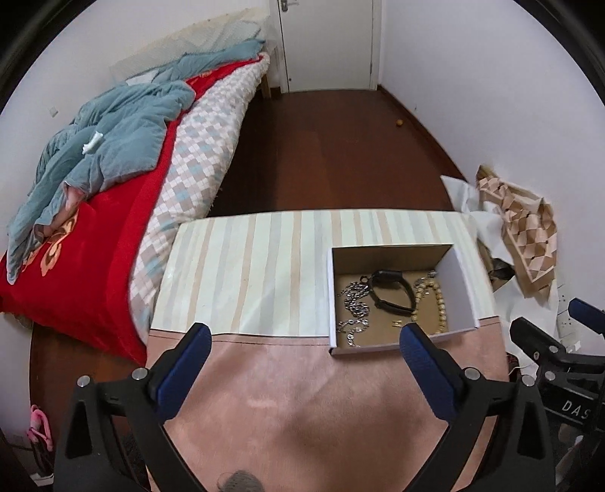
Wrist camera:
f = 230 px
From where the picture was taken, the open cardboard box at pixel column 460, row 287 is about 25.6 cm away.
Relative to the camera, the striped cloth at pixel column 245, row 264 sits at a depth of 36.0 cm.
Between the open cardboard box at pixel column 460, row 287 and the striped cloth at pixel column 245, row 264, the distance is 31.9 cm.
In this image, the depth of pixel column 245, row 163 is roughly 122.4 cm.
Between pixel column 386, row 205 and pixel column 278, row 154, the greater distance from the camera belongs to pixel column 278, row 154.
